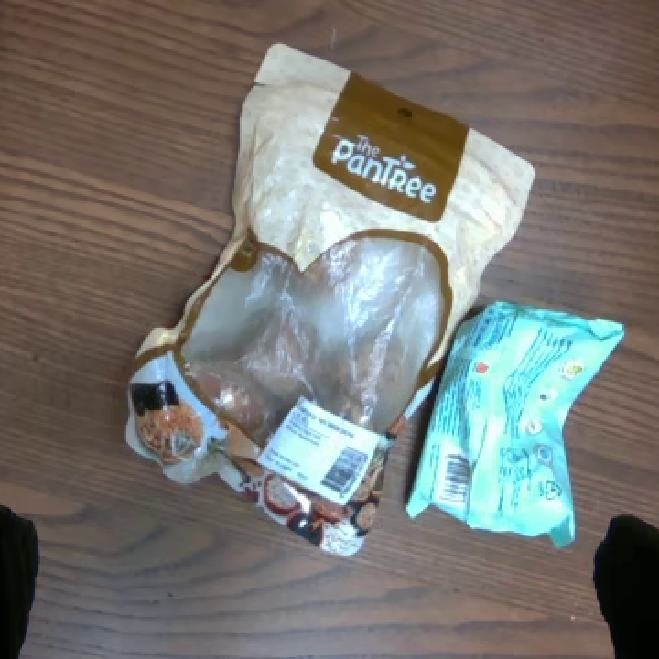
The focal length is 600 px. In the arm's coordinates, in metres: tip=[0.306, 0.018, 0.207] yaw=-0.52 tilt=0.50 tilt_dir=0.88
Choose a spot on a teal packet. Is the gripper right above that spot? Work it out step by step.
Teal packet: at (531, 354)
Spot straight below the gripper: (271, 418)
Gap right in the picture ~ 0.125 m
Gap up in the picture ~ 0.031 m
Picture right, in the arm's axes = (cos(yaw), sin(yaw)) = (cos(-0.52), sin(-0.52)) = (0.868, -0.497)
Picture up, in the arm's axes = (-sin(yaw), cos(yaw)) = (0.497, 0.868)
Move = gap right * picture right + gap up * picture up = 0.125 * (0.868, -0.497) + 0.031 * (0.497, 0.868) = (0.124, -0.035) m
Target = tip + move = (0.306, 0.018) + (0.124, -0.035) = (0.430, -0.017) m
Distance to move = sqrt(0.124**2 + (-0.035)**2) = 0.129 m
Lined up (within 0.02 m)? 0.129 >= 0.02, so no
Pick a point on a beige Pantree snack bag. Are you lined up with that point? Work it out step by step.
Beige Pantree snack bag: at (279, 385)
Spot straight below the gripper: (271, 418)
Gap right in the picture ~ 0.004 m
Gap up in the picture ~ 0.016 m
Picture right, in the arm's axes = (cos(yaw), sin(yaw)) = (cos(-0.52), sin(-0.52)) = (0.868, -0.497)
Picture up, in the arm's axes = (-sin(yaw), cos(yaw)) = (0.497, 0.868)
Move = gap right * picture right + gap up * picture up = 0.004 * (0.868, -0.497) + 0.016 * (0.497, 0.868) = (0.011, 0.012) m
Target = tip + move = (0.306, 0.018) + (0.011, 0.012) = (0.317, 0.030) m
Distance to move = sqrt(0.011**2 + 0.012**2) = 0.016 m
Lined up (within 0.02 m)? 0.016 < 0.02, so yes
